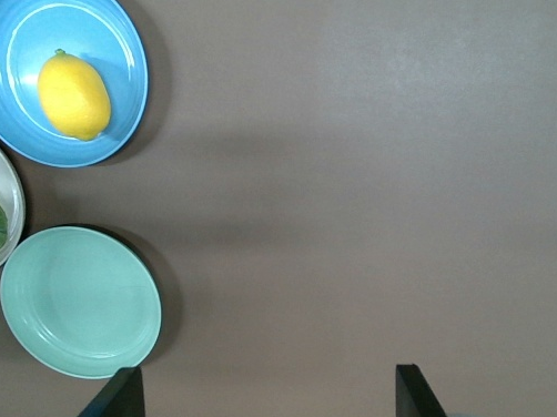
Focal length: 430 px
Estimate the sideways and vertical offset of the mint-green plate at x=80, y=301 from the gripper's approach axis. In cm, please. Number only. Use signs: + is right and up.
[-25.4, -8.8]
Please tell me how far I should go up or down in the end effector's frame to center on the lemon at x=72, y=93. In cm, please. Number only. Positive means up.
14.7
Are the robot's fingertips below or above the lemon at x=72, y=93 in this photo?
below
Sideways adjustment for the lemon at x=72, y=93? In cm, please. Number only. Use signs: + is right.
-20.4
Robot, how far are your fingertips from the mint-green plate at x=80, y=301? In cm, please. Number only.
44.6
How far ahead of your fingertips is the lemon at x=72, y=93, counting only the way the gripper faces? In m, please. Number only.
0.266
